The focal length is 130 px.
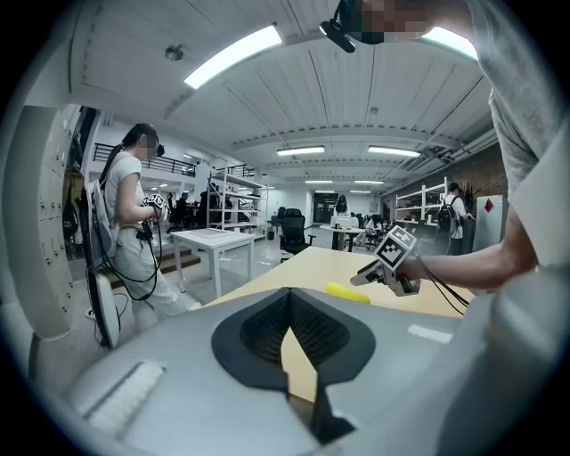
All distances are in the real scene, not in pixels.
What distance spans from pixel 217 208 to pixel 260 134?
2.030 metres

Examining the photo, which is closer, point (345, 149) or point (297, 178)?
point (345, 149)

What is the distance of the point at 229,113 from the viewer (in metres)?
1.950

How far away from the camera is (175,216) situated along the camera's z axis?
10.739ft

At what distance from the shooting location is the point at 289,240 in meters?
2.521

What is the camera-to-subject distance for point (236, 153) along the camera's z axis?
3491mm

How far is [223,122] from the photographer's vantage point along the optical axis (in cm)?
220.5

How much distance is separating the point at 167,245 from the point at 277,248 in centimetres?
270.8

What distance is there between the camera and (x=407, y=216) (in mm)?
3341

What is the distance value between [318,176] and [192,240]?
15.835 ft

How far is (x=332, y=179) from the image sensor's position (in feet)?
15.748

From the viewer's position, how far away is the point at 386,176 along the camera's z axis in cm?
419.1

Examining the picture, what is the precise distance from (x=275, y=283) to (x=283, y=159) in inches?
175.73

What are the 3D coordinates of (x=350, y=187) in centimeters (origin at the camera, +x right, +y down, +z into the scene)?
(246.9, -136.8, 473.7)

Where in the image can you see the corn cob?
(347, 293)

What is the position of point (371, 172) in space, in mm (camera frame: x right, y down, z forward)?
(3150, -1867, 4241)

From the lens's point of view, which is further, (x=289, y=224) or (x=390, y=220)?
(x=390, y=220)
